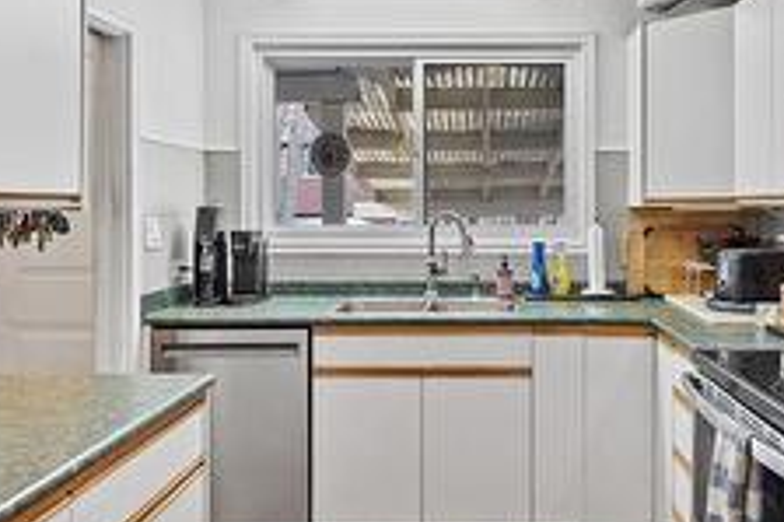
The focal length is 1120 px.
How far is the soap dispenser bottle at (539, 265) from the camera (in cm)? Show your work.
Edge pixels: (539, 239), (538, 297)
True span ≈ 23.9 cm
Span in pixels = √((539 - 538)² + (297 - 239)²) = 58 px
Distance from the camera = focal length × true span / span in pixels = 1120 × 23.9 / 58 = 461.5 cm
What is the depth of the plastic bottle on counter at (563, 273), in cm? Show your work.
Edge pixels: (557, 243), (563, 297)
True span ≈ 22.3 cm
Span in pixels = √((563 - 557)² + (297 - 243)²) = 54 px
Distance from the camera = focal length × true span / span in pixels = 1120 × 22.3 / 54 = 462.5 cm
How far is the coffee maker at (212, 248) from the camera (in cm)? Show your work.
Edge pixels: (209, 205), (209, 303)
True span ≈ 37.8 cm
Span in pixels = 303 - 205 = 98 px
Distance from the camera = focal length × true span / span in pixels = 1120 × 37.8 / 98 = 432.0 cm
